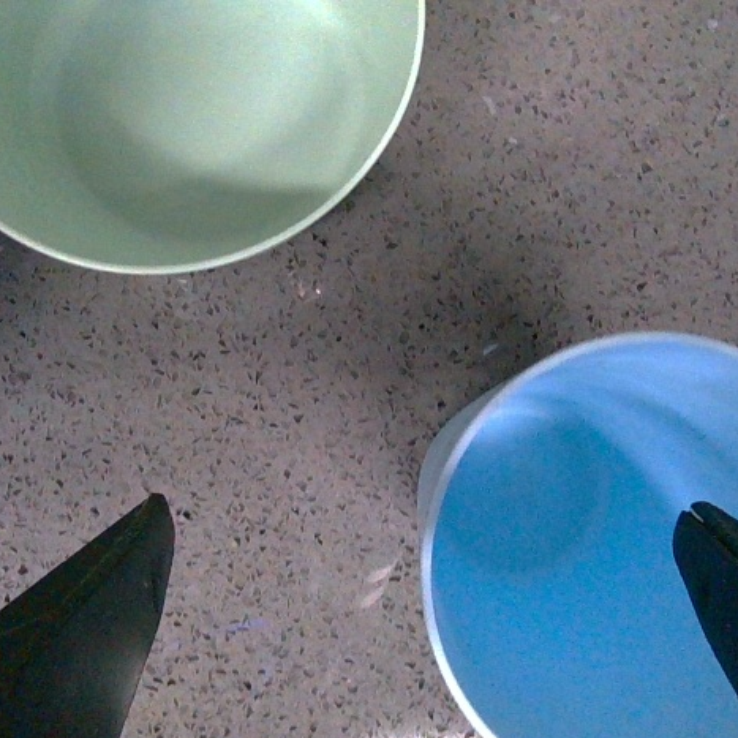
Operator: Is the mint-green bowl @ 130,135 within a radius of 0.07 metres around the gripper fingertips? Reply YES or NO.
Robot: NO.
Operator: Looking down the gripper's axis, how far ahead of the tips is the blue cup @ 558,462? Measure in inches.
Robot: 2.7 inches.
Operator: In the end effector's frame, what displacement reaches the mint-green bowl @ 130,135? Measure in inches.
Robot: Left by 2.9 inches; up by 1.7 inches; forward by 4.4 inches.
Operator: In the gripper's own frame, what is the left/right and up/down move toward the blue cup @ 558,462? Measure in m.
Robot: Right by 0.048 metres; down by 0.040 metres.
